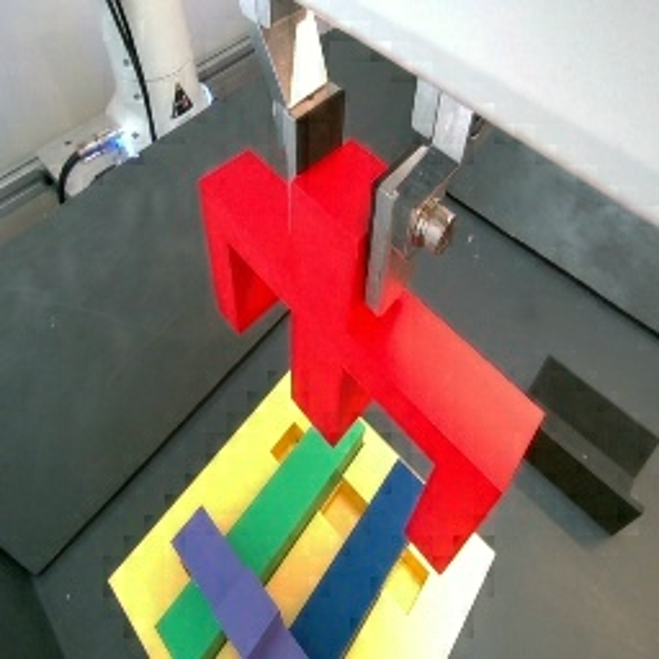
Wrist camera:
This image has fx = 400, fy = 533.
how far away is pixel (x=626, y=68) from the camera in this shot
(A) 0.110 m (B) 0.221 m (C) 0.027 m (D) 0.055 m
D

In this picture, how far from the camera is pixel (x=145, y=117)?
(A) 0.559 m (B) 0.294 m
A

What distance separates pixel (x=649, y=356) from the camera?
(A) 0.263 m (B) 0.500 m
B

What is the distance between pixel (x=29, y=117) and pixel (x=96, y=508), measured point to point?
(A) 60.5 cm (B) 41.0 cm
A

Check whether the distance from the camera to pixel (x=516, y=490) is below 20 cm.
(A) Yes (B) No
B

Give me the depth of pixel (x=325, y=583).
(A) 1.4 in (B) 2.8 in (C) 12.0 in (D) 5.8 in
C

